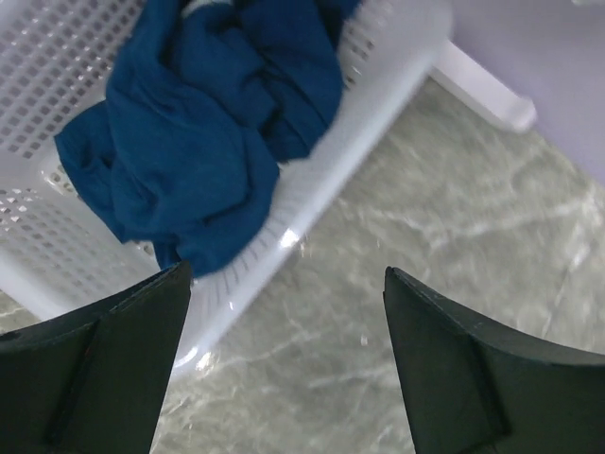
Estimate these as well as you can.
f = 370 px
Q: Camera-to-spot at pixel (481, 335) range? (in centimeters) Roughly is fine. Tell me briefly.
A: Maybe 8 centimeters.
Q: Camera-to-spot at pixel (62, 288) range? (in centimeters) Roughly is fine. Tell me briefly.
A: Maybe 25 centimeters.
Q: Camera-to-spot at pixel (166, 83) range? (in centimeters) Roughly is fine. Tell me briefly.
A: Maybe 28 centimeters.
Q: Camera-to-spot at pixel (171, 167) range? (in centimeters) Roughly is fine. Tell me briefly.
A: Maybe 28 centimeters.
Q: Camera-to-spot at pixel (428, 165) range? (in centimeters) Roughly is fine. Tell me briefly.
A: Maybe 36 centimeters.
